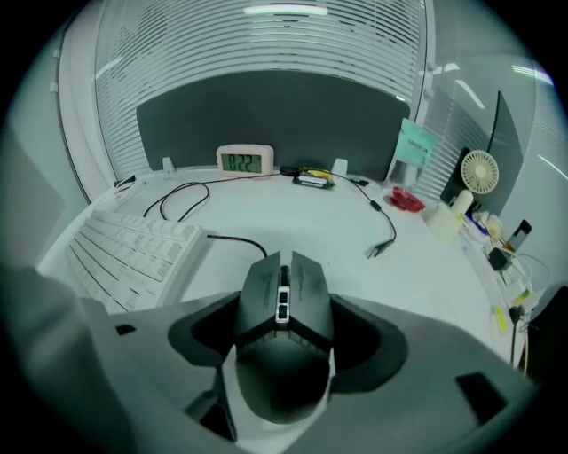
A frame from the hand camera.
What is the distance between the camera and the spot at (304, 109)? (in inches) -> 9.8 in
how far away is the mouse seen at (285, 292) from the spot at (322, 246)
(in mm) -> 91 mm
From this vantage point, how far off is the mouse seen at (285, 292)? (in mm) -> 97 mm
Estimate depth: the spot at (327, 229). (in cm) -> 19.5 cm
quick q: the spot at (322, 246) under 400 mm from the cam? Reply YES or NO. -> YES
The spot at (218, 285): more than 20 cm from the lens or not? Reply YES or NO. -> NO
